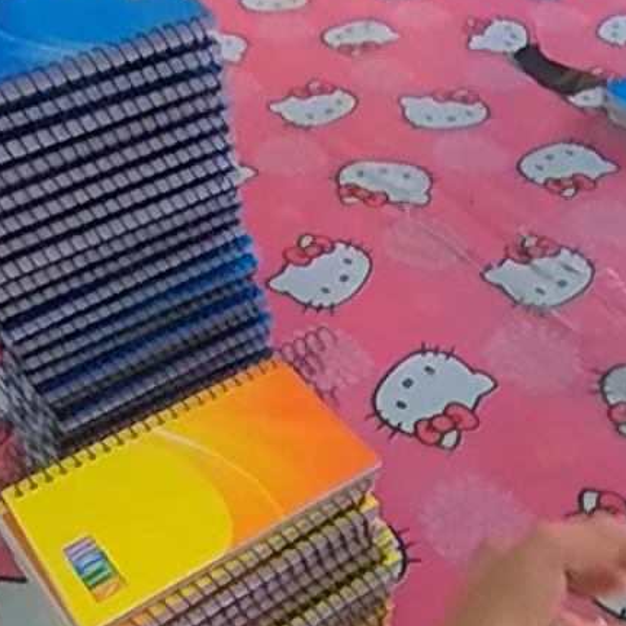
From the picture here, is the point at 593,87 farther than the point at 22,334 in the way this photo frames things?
Yes

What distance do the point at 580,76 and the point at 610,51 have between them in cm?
6.9

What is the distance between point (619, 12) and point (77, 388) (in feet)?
2.732

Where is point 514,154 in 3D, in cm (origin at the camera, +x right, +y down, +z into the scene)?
(18.0, -14.1, 87.0)

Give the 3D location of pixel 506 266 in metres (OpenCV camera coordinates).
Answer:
(0.149, -0.036, 0.748)

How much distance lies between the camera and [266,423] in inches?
17.38

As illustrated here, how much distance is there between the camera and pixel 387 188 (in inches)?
33.01

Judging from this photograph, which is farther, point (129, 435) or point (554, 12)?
point (554, 12)

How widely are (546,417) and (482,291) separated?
133mm

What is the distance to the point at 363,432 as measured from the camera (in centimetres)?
62.9

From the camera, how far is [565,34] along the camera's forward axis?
1.046 m

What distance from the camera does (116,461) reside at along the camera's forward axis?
412 mm

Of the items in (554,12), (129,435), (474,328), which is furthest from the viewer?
(554,12)

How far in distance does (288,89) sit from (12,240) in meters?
0.588

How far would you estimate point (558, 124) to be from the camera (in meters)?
0.903

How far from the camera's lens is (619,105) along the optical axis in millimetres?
911

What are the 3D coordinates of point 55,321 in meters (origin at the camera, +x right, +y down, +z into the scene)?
(-0.122, 0.004, 0.476)

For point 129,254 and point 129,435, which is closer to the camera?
point 129,435

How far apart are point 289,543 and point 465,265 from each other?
1.337ft

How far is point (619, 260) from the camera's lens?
74.8 cm

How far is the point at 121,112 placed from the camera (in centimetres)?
42.8

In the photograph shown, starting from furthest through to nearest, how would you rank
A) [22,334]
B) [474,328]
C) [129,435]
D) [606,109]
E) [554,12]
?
[554,12] > [606,109] > [474,328] > [22,334] > [129,435]

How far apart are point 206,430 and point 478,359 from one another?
0.949 feet
